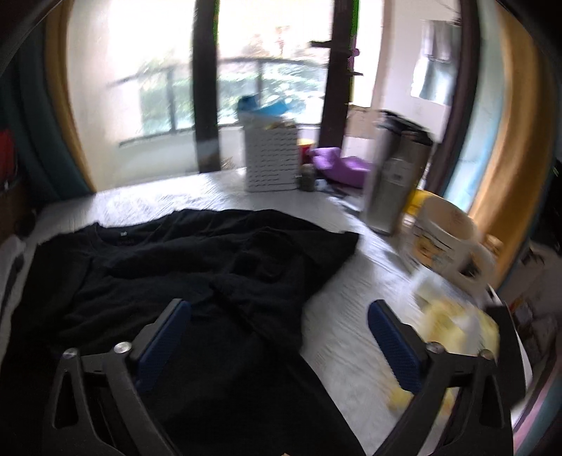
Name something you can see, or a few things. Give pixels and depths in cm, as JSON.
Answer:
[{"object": "cream cartoon mug", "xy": [446, 239], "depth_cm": 19.4}]

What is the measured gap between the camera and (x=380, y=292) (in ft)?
0.762

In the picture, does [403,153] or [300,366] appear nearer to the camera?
[300,366]

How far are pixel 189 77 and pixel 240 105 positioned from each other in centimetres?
20.2

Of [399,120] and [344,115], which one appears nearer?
[399,120]

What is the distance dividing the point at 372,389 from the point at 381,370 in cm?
2.1

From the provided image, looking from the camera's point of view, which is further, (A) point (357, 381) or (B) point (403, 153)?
(B) point (403, 153)

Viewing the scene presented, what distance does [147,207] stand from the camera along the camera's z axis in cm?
34.0

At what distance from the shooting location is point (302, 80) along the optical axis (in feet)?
1.325

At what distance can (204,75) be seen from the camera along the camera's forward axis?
35.0 cm

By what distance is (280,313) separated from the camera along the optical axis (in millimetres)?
180

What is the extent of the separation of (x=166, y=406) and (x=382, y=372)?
0.654 feet

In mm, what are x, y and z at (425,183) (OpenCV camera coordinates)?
(645, -251, 779)

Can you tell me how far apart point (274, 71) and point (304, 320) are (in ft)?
1.617

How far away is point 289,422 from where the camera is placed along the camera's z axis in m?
0.125

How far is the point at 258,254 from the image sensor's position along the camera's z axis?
0.242 m

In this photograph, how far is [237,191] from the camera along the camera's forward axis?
38.3cm

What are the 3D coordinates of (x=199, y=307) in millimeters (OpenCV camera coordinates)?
(-81, 69, 203)
